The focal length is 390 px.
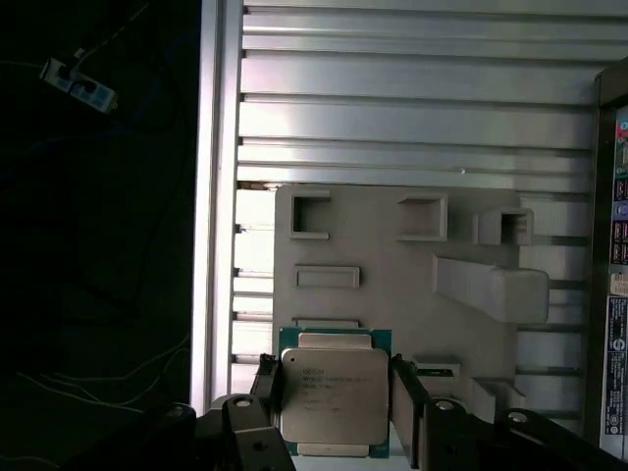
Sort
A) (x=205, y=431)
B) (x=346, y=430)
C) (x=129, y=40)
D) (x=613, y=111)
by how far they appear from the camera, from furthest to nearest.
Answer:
(x=129, y=40) > (x=613, y=111) > (x=346, y=430) > (x=205, y=431)

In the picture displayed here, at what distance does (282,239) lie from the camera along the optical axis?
34.7cm

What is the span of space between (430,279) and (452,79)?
18.0 cm

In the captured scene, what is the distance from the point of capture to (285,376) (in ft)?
0.492

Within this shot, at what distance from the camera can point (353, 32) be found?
34.8cm

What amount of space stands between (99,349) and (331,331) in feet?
4.213

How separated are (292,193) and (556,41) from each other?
0.276 m

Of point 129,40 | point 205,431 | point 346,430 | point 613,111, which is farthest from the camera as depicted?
point 129,40

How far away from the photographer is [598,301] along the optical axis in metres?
0.330

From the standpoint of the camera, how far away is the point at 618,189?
0.321 metres

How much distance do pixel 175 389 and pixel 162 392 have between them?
0.042m

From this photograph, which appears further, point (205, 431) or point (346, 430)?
point (346, 430)

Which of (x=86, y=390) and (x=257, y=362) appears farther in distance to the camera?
(x=86, y=390)

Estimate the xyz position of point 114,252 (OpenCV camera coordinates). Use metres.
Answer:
(-0.610, 0.030, 1.193)

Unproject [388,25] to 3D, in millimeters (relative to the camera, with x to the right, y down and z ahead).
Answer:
(69, -196, 348)

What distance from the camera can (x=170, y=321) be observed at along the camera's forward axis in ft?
3.950

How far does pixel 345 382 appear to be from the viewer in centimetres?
15.0

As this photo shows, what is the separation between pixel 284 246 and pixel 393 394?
0.216 m

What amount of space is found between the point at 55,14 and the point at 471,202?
1.435m

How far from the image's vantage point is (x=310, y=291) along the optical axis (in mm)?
345

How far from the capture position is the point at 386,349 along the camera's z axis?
0.509ft

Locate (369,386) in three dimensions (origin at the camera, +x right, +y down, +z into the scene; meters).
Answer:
(0.022, 0.055, 0.149)
